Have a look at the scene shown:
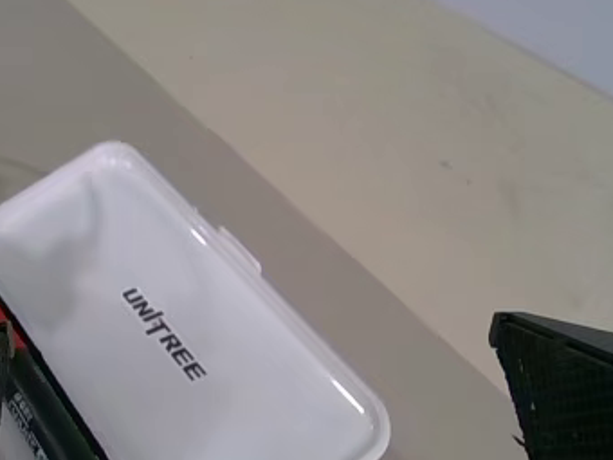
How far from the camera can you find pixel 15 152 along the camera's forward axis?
16.08 inches

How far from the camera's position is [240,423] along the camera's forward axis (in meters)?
0.242

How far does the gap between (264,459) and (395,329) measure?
163mm

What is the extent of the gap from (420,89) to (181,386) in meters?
0.433

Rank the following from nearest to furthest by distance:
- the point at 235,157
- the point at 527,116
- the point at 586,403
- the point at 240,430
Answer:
the point at 586,403 → the point at 240,430 → the point at 235,157 → the point at 527,116

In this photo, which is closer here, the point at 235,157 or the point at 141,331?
the point at 141,331

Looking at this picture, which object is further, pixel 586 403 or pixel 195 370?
pixel 195 370

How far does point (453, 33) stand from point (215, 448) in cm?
59.7

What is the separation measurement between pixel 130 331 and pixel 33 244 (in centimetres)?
6.6

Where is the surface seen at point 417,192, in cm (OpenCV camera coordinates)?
(7.2, -2.5, 49.8)

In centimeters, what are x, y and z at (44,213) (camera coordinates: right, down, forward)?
(-11.4, -0.7, 29.8)

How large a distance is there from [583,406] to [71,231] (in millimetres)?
246

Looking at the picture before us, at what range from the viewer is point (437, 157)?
0.540 m

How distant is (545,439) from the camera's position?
0.300 ft

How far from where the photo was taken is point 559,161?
0.581 metres

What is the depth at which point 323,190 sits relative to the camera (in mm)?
472

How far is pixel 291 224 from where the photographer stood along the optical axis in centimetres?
43.6

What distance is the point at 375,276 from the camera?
0.415 meters

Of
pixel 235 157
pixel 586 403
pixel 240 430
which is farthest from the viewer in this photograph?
pixel 235 157

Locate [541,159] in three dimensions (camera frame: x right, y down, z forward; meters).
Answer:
(0.175, -0.052, 0.575)

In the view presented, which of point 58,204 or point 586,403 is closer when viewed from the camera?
point 586,403

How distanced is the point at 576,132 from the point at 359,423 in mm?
468

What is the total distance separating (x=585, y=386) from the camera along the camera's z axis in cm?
8.4
